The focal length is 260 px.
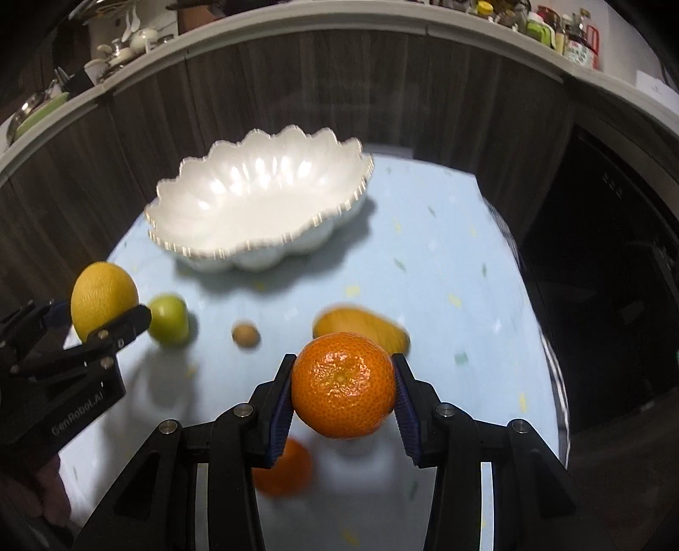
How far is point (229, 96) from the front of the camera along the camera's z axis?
1.587 ft

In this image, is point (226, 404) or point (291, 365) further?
point (226, 404)

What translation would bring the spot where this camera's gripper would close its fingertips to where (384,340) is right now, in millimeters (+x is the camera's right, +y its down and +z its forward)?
(28, -2, 56)

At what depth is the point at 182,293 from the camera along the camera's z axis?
246 millimetres

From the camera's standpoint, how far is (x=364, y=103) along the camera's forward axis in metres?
0.492

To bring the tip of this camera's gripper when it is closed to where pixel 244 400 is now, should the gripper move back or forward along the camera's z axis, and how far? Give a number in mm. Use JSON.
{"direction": "forward", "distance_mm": 54}

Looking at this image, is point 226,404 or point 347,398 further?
point 226,404

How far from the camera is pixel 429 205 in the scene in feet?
1.087

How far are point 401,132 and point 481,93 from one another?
231 millimetres

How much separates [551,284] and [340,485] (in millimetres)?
725

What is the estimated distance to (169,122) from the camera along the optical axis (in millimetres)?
526

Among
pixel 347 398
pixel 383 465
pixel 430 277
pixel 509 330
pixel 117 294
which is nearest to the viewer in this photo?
pixel 347 398

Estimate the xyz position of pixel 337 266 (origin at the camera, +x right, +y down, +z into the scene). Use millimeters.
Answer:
(-6, -26, 267)

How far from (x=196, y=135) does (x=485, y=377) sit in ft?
2.795

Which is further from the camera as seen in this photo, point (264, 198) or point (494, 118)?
point (494, 118)

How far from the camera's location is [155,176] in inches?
27.12

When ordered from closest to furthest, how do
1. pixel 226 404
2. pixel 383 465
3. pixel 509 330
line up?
pixel 383 465
pixel 226 404
pixel 509 330

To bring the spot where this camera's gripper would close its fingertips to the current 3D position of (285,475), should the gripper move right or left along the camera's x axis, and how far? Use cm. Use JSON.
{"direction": "left", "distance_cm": 3.5}

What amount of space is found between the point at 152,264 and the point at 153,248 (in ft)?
0.108

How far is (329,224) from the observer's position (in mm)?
225

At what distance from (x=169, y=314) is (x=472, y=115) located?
2.254 ft

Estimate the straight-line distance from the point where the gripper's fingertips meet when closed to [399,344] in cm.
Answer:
7.2

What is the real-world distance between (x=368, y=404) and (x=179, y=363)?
197 mm

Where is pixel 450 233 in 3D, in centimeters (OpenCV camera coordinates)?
(12.9, -7.1, 29.3)

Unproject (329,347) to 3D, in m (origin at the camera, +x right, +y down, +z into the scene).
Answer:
(-0.005, 0.021, 0.097)

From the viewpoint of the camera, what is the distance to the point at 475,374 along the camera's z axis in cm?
19.0

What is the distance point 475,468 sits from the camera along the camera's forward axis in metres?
0.046
